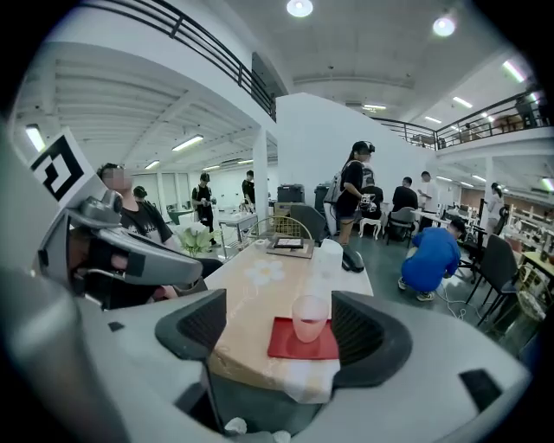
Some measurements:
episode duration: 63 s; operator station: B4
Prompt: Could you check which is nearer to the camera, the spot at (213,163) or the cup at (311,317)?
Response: The cup at (311,317) is nearer the lens.

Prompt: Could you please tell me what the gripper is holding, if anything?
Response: The gripper isn't holding anything; its jaws are open.

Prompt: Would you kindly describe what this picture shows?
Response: A wide-angle view from a gripper shows a pinkish cup on a red tray on a table, with several people standing, sitting and crouching in a large, bright white workspace.

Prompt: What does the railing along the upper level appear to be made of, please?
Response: Dark-painted metal

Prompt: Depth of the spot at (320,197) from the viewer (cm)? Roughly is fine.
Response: Estimated at 259 cm.

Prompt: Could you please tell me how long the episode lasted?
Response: 63 seconds

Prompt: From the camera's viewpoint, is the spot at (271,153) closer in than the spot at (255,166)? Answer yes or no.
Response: No.

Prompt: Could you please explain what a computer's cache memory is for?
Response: It keeps frequently used data close to the processor so that it can be accessed more quickly.

